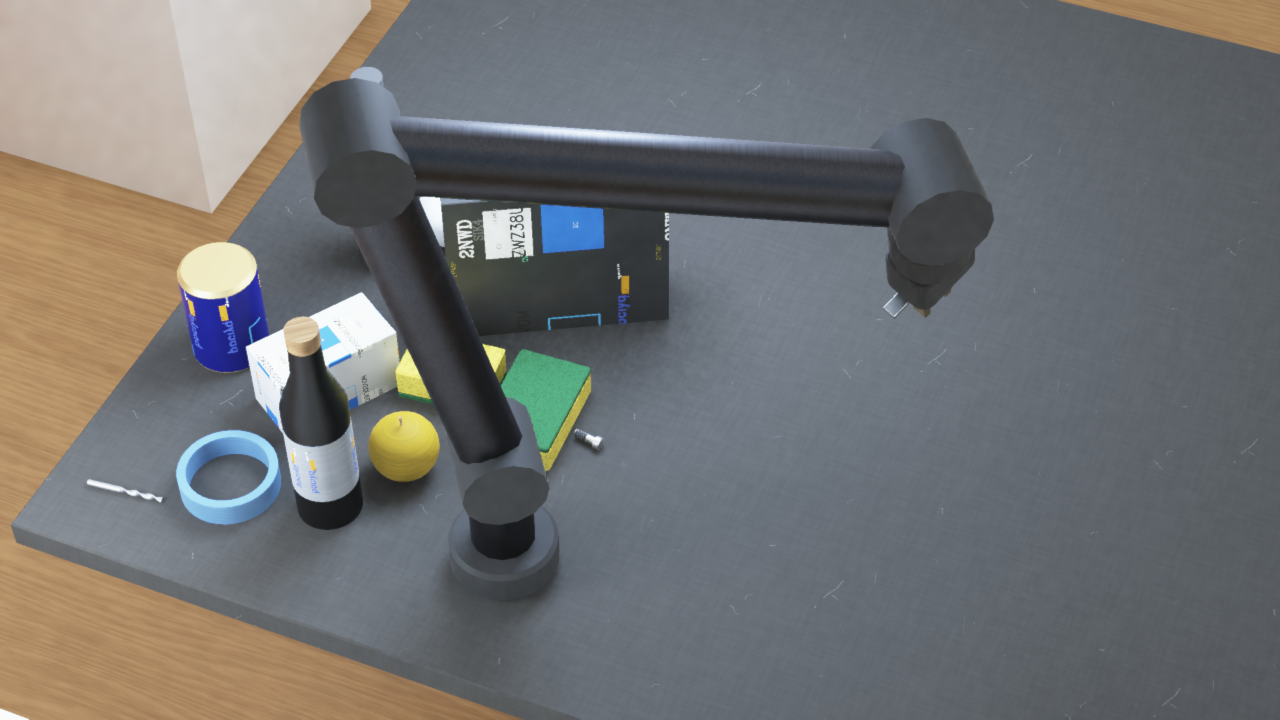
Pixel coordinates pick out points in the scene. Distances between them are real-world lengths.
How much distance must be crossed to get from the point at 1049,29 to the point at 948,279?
33.09 inches

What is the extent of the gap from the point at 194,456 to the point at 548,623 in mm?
374

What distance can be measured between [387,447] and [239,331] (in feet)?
0.675

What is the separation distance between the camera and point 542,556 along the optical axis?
2.027 m

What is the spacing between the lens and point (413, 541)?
2.084 meters

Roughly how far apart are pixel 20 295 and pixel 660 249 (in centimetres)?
143.4

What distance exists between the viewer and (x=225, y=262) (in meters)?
2.172

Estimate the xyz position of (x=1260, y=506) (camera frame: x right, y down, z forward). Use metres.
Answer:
(0.563, 0.133, 2.104)

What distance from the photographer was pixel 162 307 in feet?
10.798

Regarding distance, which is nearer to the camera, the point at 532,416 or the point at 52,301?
the point at 532,416

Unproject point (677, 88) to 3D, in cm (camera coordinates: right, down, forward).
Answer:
(4.1, -29.3, 250.4)

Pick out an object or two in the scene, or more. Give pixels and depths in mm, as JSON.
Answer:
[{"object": "can", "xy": [222, 305], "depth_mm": 2154}, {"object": "box", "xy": [556, 265], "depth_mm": 2197}]

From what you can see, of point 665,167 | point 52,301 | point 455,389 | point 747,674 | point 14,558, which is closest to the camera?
point 665,167

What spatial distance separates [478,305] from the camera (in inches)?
87.56

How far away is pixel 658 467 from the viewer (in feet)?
7.024

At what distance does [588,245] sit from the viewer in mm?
2182

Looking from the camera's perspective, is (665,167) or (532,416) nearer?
(665,167)

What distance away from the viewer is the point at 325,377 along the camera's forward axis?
1981 millimetres
